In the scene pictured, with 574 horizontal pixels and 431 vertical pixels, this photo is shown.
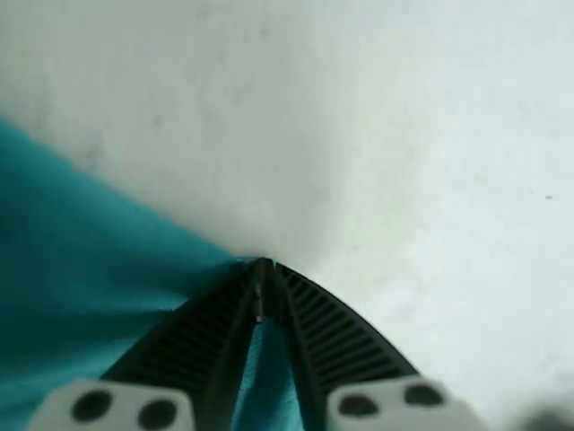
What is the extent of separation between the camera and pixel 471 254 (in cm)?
12.0

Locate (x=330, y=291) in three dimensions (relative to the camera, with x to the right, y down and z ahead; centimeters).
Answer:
(1.0, 2.2, 12.0)

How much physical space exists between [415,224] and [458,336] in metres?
0.041

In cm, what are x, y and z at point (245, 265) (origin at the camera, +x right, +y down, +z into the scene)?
(-1.5, 1.4, 11.6)

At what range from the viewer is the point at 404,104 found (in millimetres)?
105

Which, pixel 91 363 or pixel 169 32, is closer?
pixel 169 32

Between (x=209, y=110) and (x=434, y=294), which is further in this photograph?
(x=434, y=294)

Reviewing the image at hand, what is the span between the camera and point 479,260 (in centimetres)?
12.0

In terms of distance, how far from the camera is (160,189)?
0.107m

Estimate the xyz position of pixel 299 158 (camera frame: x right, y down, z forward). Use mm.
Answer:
(1, -15, 107)

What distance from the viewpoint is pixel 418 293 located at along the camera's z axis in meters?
0.122

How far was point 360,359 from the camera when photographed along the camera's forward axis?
0.090 meters

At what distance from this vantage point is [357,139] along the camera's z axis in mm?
106

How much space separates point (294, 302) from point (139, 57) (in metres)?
0.072

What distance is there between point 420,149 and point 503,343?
71mm

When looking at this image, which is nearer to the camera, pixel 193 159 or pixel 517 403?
pixel 193 159

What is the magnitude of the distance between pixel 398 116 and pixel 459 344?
0.075 m

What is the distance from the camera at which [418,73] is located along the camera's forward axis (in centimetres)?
10.2

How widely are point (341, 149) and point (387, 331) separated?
59 millimetres

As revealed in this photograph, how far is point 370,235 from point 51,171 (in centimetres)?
8.6

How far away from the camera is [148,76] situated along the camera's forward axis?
9.9 centimetres
